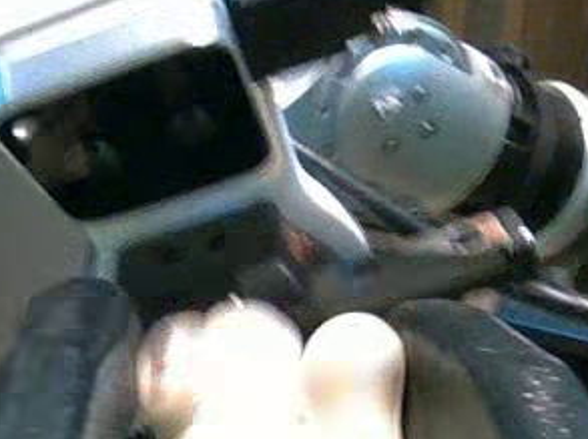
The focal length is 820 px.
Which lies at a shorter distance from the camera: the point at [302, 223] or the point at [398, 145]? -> The point at [302, 223]
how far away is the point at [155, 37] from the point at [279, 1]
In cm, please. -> 2.3 centimeters
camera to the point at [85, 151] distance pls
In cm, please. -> 13.3 centimeters
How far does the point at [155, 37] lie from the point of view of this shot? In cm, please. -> 12.3 centimeters
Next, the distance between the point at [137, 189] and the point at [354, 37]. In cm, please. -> 4.6 centimeters
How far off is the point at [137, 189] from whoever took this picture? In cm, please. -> 14.4 centimeters
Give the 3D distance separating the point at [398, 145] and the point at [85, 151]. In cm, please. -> 13.1 centimeters
